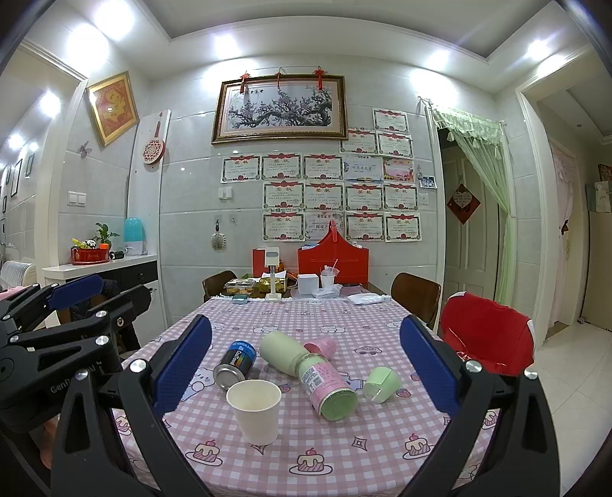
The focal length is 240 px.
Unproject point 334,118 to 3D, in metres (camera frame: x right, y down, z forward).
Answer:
(0.208, -0.932, 1.487)

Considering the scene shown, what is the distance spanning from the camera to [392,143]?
150.7 centimetres

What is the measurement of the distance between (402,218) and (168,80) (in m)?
2.347

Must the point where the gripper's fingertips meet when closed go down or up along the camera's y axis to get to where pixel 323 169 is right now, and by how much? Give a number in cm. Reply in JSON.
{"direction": "up", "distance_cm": 58.1}

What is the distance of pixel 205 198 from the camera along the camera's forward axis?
5.062ft

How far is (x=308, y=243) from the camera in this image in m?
1.560

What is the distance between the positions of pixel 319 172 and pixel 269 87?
801mm

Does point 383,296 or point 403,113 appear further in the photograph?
point 403,113

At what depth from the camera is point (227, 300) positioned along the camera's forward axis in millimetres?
997

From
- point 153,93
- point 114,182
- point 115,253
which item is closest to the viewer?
point 115,253

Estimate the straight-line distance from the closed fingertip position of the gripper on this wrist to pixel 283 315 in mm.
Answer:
739

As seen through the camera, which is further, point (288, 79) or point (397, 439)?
point (288, 79)

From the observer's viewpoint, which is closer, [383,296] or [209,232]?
[383,296]

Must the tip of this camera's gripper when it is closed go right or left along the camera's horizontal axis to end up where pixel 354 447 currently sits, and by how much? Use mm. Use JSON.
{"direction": "right", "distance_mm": 70}

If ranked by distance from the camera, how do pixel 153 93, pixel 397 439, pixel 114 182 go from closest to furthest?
pixel 397 439, pixel 114 182, pixel 153 93

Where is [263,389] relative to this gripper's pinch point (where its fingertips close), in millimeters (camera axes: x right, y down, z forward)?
(-61, 165, 166)

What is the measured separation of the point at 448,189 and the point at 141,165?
297.2 cm

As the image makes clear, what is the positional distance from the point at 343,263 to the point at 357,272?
0.099m

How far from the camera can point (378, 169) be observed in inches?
59.92

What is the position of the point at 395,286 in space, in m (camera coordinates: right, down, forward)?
(0.507, 0.206, 1.241)

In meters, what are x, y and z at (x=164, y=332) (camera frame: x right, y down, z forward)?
(-0.427, 0.253, 0.598)

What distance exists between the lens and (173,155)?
4.988ft

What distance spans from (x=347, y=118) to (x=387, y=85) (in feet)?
1.677

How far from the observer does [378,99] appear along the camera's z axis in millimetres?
1484

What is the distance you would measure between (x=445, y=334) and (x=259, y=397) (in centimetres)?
75.5

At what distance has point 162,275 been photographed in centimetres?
157.9

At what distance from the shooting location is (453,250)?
7.177ft
